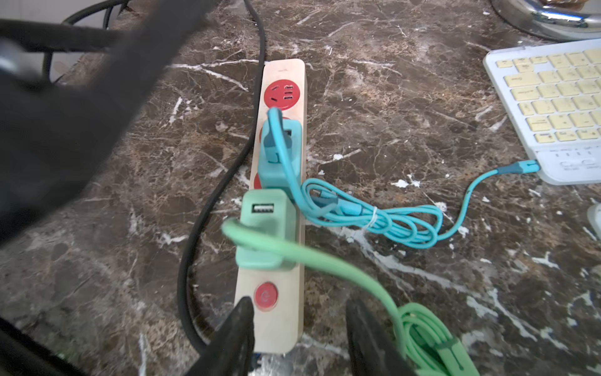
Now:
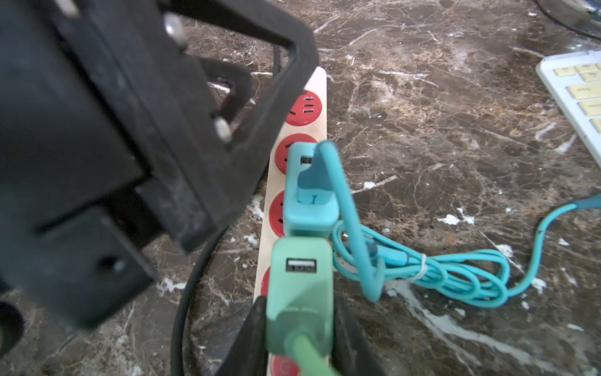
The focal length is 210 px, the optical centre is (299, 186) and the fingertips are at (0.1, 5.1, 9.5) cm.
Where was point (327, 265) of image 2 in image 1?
[281, 207]
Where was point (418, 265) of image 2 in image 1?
[370, 215]
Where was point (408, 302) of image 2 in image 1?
[363, 246]
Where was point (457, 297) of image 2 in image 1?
[399, 241]
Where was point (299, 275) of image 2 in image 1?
[261, 214]
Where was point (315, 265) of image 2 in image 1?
[273, 208]
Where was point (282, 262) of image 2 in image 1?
[249, 207]
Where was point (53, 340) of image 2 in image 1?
[68, 285]
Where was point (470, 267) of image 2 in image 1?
[411, 217]
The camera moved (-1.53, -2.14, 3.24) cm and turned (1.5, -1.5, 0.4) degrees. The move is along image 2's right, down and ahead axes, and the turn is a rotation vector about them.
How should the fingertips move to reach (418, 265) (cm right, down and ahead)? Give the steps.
Match in image 1: (370, 215)
Lens distortion: small
Without the rotation = (370, 215) rotated by (-1.5, 1.5, -0.4) degrees = (377, 220)
Shift in y = 220 - 265 = -45 px
Pixels from centre = 220 - 186 = 34 px
Depth = (focal length * move down - pixels from centre * move ahead) / shift = (210 * (-2.14) - 34 * 3.24) / (-45) = (-449.4 - 110.16) / (-45) = -559.56 / (-45) = 12.4 cm
Right of the camera ~ 7.0 cm
Down from the camera ~ 4.3 cm
Offset = (right, down, depth) - fingertips = (7.0, 4.3, 12.4) - (0.1, 5.1, 9.5) = (6.9, -0.8, 2.9) cm
Between the fingers? no
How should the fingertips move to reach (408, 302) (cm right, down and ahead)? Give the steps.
Match in image 1: (363, 246)
Lens distortion: small
Without the rotation = (363, 246) rotated by (-1.5, 1.5, -0.4) degrees = (370, 252)
Shift in y = 252 - 302 = -50 px
Pixels from centre = 252 - 186 = 66 px
Depth = (focal length * move down - pixels from centre * move ahead) / shift = (210 * (-2.14) - 66 * 3.24) / (-50) = (-449.4 - 213.84) / (-50) = -663.24 / (-50) = 13.3 cm
Right of the camera ~ 7.0 cm
Down from the camera ~ 6.8 cm
Offset = (right, down, depth) - fingertips = (7.0, 6.8, 13.3) - (0.1, 5.1, 9.5) = (6.9, 1.7, 3.8) cm
Between the fingers? no
